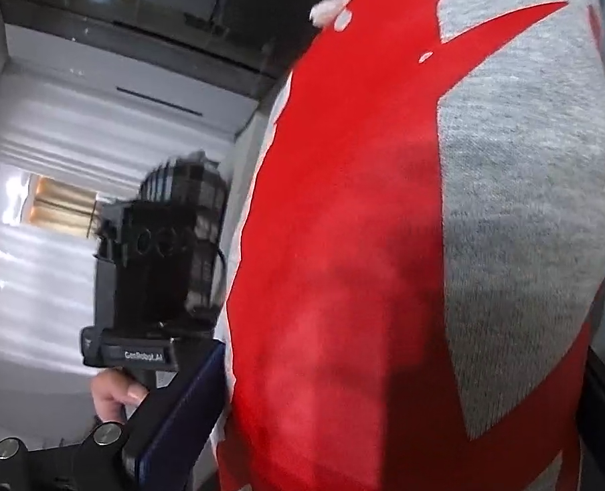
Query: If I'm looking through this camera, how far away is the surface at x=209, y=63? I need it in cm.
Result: Roughly 237.2 centimetres.
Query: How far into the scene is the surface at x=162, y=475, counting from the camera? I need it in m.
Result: Roughly 0.079 metres.
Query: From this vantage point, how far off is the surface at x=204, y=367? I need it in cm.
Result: Roughly 10.8 centimetres.
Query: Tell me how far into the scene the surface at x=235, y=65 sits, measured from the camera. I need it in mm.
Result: Roughly 2376 millimetres.
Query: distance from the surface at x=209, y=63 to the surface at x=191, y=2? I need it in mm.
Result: Roughly 629 millimetres.
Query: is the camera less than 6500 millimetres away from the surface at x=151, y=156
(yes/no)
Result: Yes.
